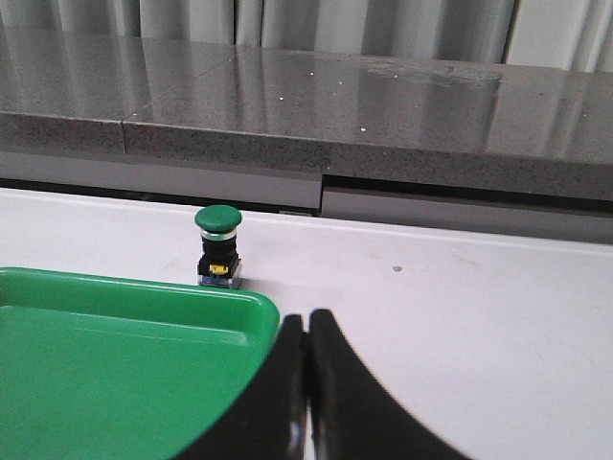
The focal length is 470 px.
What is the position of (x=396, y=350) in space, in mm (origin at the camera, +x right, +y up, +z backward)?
(72, -102, -369)

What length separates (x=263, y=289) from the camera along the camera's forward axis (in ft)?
1.404

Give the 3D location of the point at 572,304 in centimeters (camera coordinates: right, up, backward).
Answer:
(24.4, -7.7, -43.2)

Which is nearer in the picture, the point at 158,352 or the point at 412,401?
the point at 412,401

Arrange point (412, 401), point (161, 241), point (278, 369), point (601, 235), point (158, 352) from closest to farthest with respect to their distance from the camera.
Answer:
point (278, 369) < point (412, 401) < point (158, 352) < point (161, 241) < point (601, 235)

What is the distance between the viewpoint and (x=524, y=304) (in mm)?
429

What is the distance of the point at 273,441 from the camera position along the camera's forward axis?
0.211ft

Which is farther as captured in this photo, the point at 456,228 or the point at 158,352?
the point at 456,228

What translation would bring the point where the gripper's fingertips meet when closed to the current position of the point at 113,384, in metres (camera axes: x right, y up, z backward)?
(-0.131, -0.080, -0.205)

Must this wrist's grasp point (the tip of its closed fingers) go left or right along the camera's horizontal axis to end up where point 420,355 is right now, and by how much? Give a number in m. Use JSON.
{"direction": "right", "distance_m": 0.087}

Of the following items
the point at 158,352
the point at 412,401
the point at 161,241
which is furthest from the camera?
the point at 161,241

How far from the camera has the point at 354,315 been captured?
402 mm

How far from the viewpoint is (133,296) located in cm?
37.8

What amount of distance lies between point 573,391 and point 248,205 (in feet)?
1.224

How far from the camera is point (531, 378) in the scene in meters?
0.350

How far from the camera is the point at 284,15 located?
984mm

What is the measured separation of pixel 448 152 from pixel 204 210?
0.855ft

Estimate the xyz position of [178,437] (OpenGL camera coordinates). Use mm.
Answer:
(-76, -133, -289)

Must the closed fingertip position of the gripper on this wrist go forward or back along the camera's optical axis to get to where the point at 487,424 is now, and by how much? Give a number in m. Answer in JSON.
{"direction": "forward", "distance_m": 0.196}

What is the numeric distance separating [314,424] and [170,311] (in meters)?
0.308

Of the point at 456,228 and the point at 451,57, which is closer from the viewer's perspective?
the point at 456,228

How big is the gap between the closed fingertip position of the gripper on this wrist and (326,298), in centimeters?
30.8

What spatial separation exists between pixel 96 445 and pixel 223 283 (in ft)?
0.489

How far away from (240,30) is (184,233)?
2.268 ft

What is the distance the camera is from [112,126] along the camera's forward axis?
0.521m

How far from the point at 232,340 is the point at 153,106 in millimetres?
335

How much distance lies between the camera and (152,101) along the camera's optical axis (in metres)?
0.599
